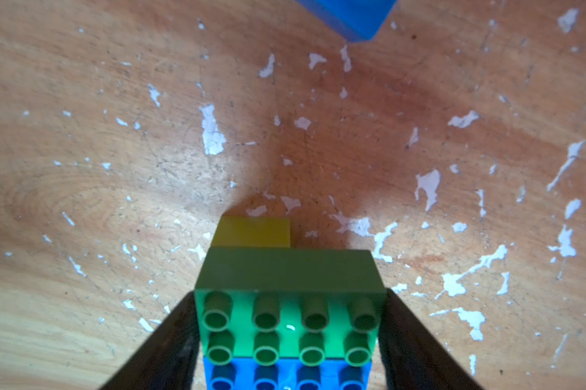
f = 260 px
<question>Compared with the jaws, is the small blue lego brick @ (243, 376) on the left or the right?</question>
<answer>left</answer>
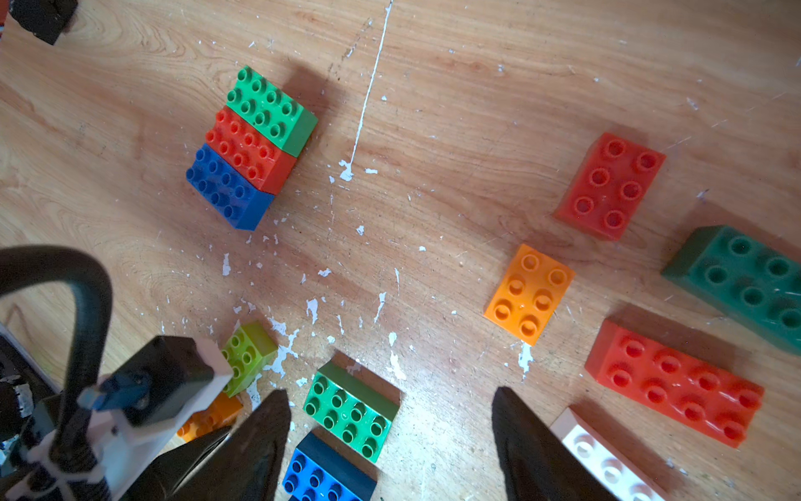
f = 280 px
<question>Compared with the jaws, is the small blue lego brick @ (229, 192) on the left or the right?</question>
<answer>left</answer>
